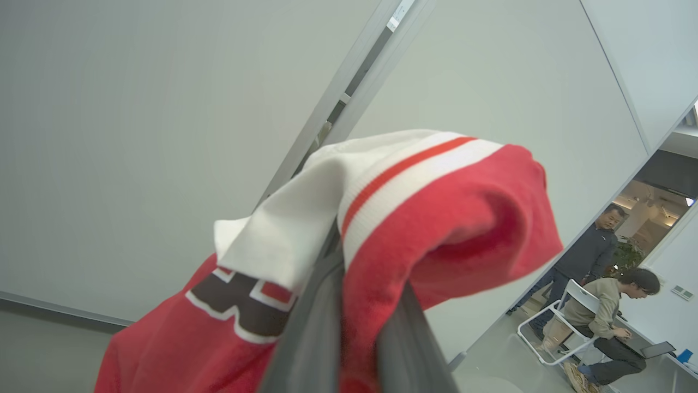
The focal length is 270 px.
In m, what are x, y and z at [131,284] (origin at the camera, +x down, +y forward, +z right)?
(0.189, 0.556, -0.466)

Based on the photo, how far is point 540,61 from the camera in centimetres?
57.7

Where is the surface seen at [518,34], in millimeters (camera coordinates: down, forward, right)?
(-332, 534, 346)

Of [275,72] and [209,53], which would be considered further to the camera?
[275,72]

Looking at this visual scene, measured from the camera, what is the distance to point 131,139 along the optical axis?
1.457ft

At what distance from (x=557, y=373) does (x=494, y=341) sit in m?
0.720

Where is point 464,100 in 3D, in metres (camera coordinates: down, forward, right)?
(-0.205, 0.570, 0.247)

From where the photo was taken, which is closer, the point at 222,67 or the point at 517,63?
the point at 222,67

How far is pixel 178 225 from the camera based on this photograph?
1.750 ft

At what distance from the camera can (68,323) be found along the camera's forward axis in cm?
54.9

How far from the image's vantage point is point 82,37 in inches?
14.23

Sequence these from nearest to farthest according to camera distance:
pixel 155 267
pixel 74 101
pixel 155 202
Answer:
pixel 74 101 < pixel 155 202 < pixel 155 267

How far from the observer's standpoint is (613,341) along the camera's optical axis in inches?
75.53

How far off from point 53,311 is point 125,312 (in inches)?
5.94

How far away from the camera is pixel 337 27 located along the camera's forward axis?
0.451 meters

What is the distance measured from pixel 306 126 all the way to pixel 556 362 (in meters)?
2.958

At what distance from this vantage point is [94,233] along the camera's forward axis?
0.490 meters

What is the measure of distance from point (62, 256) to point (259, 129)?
0.456m

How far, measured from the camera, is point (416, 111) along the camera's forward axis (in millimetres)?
556

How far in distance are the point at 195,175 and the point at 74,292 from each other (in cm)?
37.0

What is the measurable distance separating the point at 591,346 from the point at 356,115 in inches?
110.77

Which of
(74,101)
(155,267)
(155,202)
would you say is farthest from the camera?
(155,267)
